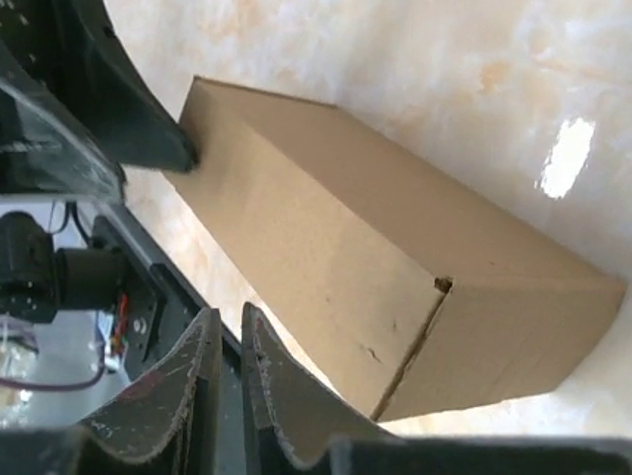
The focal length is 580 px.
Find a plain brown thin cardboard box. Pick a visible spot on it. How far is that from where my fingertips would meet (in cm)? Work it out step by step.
Where the fingertips would meet: pixel (231, 318), depth ≈ 14.9 cm
Plain brown thin cardboard box: pixel (430, 301), depth ≈ 15.2 cm
Forward = object depth - fingertip depth = 15.2 - 14.9 = 0.3 cm
Right of the fingertips ≈ 5.3 cm
Down from the fingertips ≈ -0.4 cm
Straight-line distance = √(forward² + right² + down²) = √(0.3² + 5.3² + (-0.4)²) = 5.3 cm
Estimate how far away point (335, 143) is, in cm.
25.2
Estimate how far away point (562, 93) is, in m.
0.22
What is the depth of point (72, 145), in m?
0.23
